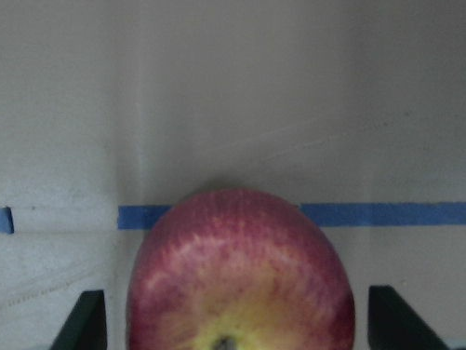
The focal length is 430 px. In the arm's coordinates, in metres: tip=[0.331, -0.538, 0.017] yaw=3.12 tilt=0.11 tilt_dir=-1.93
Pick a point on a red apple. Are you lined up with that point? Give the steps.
Red apple: at (239, 282)
Where the gripper would land: (233, 297)
Error right in the picture ≈ -0.002 m
Error up in the picture ≈ 0.020 m
Picture right, in the arm's axes = (cos(yaw), sin(yaw)) = (cos(3.12), sin(3.12)) = (-1.000, 0.022)
Picture up, in the arm's axes = (-sin(yaw), cos(yaw)) = (-0.022, -1.000)
Move = error right × picture right + error up × picture up = -0.002 × (-1.000, 0.022) + 0.020 × (-0.022, -1.000) = (0.002, -0.020) m
Goal = tip + move = (0.331, -0.538) + (0.002, -0.020) = (0.333, -0.558) m
Distance to move = √(0.002² + (-0.020)²) = 0.02010 m
Lined up (within 0.02 m)? 0.02010 ≥ 0.02, so no
